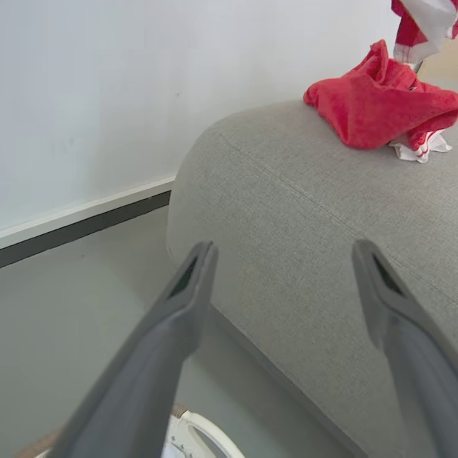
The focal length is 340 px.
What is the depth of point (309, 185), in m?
0.370
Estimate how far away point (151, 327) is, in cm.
7.5
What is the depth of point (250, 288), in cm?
41.1
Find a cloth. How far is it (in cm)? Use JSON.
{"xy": [378, 106], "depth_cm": 36.5}
